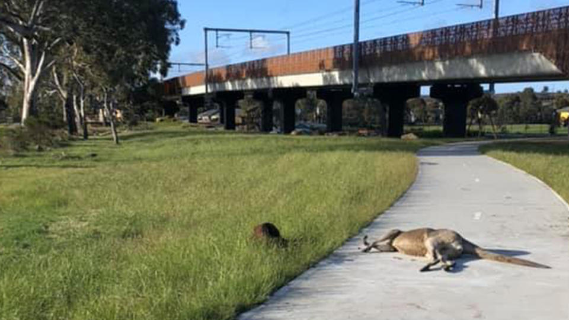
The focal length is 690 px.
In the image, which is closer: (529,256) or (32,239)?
(529,256)

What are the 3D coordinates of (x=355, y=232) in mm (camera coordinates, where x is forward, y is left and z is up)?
(10156, -1042, -1068)

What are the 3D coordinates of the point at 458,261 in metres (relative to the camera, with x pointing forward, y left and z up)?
(8.35, -2.11, -1.23)

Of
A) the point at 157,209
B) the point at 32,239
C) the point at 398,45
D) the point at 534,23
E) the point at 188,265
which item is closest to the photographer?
the point at 188,265

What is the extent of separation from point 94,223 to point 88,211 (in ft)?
6.46

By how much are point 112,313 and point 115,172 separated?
68.5 ft

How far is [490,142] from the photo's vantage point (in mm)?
40719

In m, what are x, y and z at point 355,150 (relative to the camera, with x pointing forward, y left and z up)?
(30.48, -3.13, 0.43)

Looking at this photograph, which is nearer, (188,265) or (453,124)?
(188,265)

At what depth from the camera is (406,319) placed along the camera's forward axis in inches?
240

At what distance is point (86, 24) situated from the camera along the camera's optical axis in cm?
3681

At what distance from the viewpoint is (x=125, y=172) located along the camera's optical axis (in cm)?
2556

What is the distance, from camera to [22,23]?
41.7m

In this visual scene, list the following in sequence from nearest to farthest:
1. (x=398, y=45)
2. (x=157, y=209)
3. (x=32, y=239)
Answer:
(x=32, y=239), (x=157, y=209), (x=398, y=45)

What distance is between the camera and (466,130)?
59.2 meters

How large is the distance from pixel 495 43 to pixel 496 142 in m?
5.73

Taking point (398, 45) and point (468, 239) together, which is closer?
point (468, 239)

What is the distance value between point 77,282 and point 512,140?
41594mm

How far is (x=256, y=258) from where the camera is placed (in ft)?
25.3

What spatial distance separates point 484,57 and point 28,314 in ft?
122

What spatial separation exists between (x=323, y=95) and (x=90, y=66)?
3307 centimetres

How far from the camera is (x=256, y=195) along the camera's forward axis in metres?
15.7

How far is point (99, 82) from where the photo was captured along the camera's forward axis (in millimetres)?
47312
